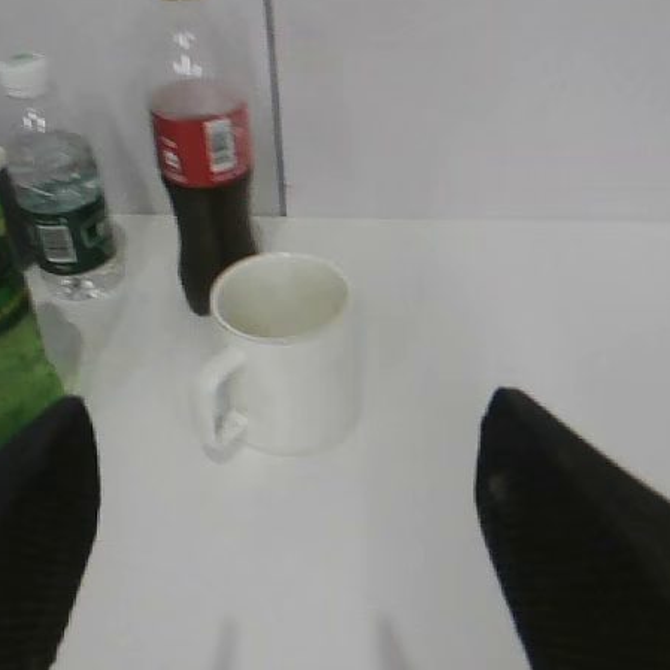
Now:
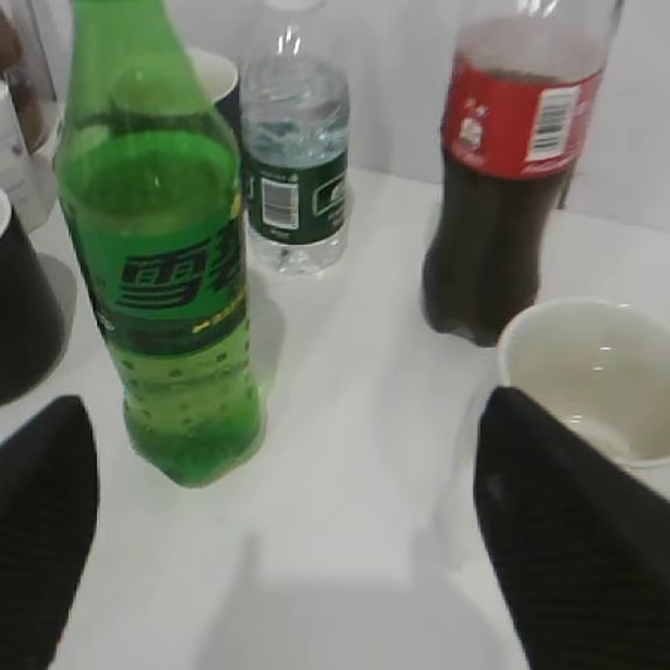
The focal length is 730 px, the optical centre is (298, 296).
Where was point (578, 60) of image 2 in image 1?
[223, 100]
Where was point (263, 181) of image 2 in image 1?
[39, 227]
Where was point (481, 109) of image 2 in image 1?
[171, 143]
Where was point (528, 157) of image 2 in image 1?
[213, 169]
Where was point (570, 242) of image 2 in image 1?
[291, 235]
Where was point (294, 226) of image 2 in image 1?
[73, 259]
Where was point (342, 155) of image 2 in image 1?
[99, 200]
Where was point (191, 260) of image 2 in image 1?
out of view
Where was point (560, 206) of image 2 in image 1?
[282, 214]
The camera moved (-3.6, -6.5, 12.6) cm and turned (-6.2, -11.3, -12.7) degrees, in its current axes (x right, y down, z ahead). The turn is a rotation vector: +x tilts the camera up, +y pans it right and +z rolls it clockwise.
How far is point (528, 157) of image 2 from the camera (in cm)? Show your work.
In image 1: (213, 169)
Lens distortion: small
Corrected for the turn = (213, 169) rotated by (6.2, 11.3, 12.7) degrees = (396, 86)
Disparity in x = 396 - 528 = -132 px
Pixels from centre = 396 - 298 = 98 px
Depth = (focal length * move right - pixels from centre * move ahead) / disparity = (730 * (-3.6) - 98 * 12.6) / (-132) = (-2628 - 1234.8) / (-132) = -3862.8 / (-132) = 29.3 cm
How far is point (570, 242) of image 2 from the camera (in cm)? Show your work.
In image 1: (291, 235)
Lens distortion: small
Corrected for the turn = (291, 235) rotated by (6.2, 11.3, 12.7) degrees = (460, 169)
Disparity in x = 460 - 570 = -110 px
Pixels from centre = 460 - 298 = 162 px
Depth = (focal length * move right - pixels from centre * move ahead) / disparity = (730 * (-3.6) - 162 * 12.6) / (-110) = (-2628 - 2041.2) / (-110) = -4669.2 / (-110) = 42.4 cm
